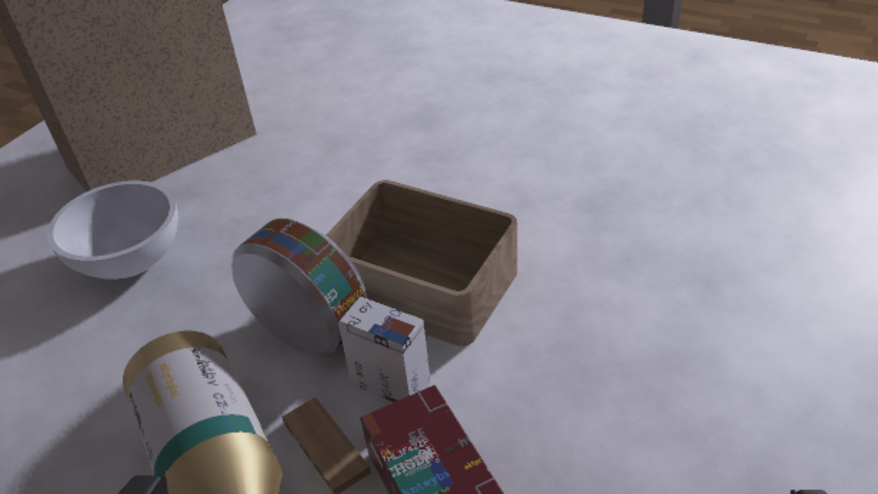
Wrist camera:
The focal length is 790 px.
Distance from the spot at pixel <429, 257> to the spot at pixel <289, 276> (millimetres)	135
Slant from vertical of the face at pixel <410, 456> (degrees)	90
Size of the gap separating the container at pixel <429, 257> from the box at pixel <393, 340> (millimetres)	32
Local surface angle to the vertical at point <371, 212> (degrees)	0
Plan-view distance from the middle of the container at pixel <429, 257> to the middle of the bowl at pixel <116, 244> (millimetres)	218
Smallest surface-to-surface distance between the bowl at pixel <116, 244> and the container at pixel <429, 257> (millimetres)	113
